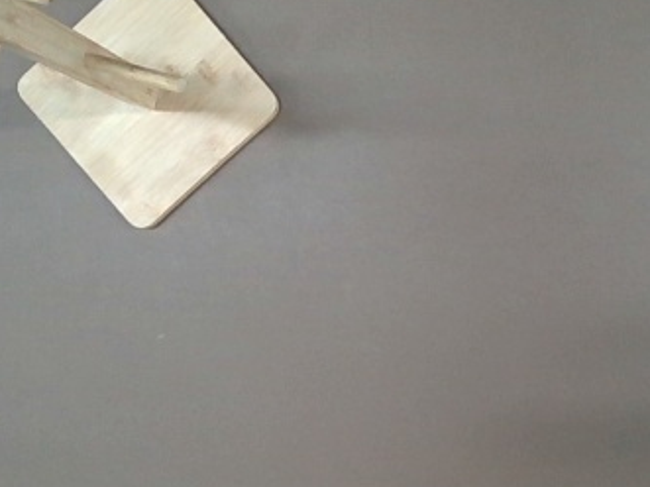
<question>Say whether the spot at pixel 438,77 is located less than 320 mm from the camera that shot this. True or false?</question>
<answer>false</answer>
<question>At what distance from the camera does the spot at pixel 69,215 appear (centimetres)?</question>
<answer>67.9 cm from the camera.</answer>
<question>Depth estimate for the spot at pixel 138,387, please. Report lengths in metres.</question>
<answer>0.669 m, roughly.</answer>
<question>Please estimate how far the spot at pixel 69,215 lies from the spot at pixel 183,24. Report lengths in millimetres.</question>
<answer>Best guess: 186 mm.</answer>
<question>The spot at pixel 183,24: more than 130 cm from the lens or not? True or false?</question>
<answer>false</answer>
